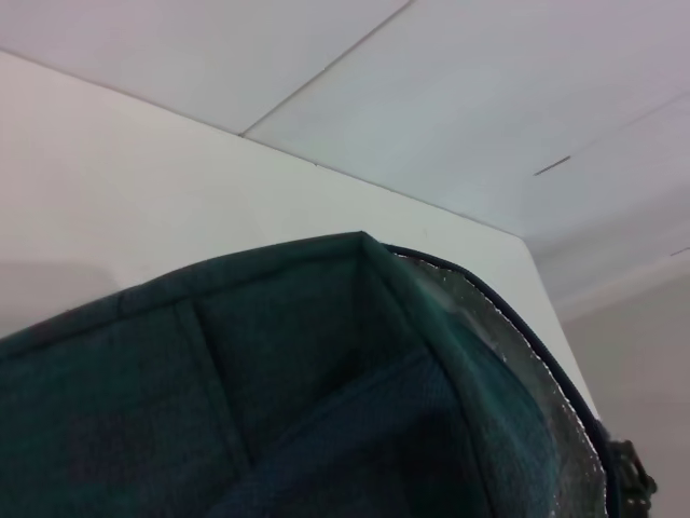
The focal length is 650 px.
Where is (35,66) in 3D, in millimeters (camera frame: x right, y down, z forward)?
(-179, -115, 391)

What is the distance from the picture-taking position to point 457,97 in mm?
556

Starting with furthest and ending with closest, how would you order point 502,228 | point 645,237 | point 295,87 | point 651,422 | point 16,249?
point 651,422, point 645,237, point 502,228, point 295,87, point 16,249

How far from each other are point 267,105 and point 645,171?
1.789 ft

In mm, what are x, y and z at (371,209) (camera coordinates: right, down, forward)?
(33, -52, 652)

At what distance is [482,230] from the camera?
86.6cm

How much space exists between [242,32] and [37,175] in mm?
152

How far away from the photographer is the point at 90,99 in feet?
1.36

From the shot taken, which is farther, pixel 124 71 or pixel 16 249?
pixel 124 71

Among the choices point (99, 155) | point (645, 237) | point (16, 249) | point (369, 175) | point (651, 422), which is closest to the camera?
point (16, 249)

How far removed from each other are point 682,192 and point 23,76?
86.8 centimetres

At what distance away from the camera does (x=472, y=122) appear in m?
0.60

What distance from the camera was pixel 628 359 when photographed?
151.5 centimetres

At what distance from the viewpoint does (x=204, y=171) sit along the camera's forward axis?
1.556 ft

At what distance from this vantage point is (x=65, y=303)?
34.1 centimetres

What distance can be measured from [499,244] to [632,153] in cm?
20.6

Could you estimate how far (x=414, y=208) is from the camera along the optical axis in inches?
28.77

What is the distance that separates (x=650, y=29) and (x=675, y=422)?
1169mm

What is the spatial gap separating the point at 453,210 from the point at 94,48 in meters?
0.50

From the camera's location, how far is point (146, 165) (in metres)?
0.43

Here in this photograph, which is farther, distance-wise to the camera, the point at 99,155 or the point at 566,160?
the point at 566,160

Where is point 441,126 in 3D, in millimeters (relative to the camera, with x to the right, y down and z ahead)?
(93, -123, 596)

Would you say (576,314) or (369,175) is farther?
(576,314)
